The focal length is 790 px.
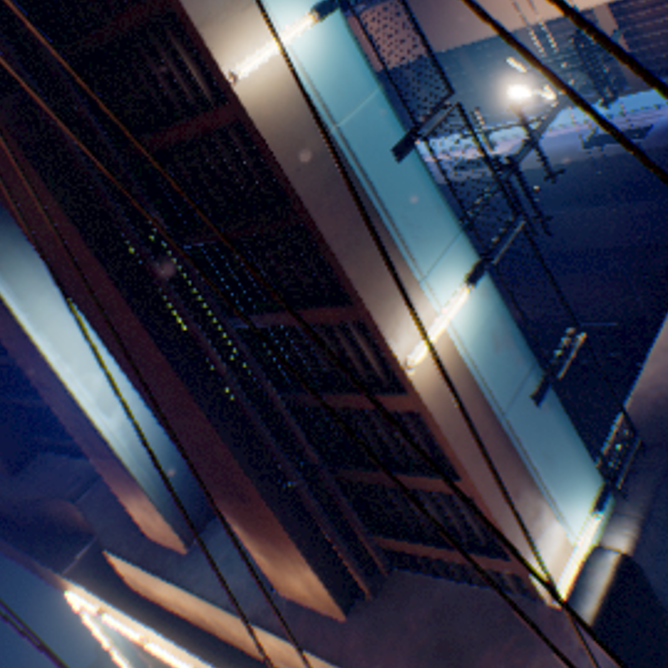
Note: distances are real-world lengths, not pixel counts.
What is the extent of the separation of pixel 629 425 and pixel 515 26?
12.2m

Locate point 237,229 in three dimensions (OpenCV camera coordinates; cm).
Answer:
(-153, -166, 1223)

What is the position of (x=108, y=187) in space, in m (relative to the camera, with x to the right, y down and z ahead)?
(-3.75, -2.42, 12.63)

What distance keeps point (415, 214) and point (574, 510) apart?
610 centimetres

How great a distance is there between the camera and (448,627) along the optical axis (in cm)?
1499

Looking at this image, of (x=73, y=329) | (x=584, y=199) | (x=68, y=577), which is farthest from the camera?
(x=584, y=199)

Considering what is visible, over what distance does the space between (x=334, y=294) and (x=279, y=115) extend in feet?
10.3

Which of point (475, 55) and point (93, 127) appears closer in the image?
point (93, 127)

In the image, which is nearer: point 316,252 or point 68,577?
point 316,252

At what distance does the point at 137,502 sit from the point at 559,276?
17530 millimetres

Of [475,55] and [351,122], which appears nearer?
[351,122]

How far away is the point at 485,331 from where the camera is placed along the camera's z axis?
1362 cm

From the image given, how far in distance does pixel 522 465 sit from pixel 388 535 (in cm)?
321

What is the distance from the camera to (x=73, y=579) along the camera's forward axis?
24522 mm

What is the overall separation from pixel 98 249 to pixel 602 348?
84.6 feet

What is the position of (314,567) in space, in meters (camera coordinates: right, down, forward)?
(-0.46, 4.03, 15.78)

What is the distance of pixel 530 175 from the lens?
2713 centimetres

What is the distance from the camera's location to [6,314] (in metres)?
17.5

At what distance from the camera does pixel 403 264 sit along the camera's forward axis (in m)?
12.4

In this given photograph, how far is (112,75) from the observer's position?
11.8m

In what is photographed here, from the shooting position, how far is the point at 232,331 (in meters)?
14.0

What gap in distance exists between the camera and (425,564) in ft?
54.8

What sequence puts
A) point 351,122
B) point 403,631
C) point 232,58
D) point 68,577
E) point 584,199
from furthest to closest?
point 584,199
point 68,577
point 403,631
point 351,122
point 232,58
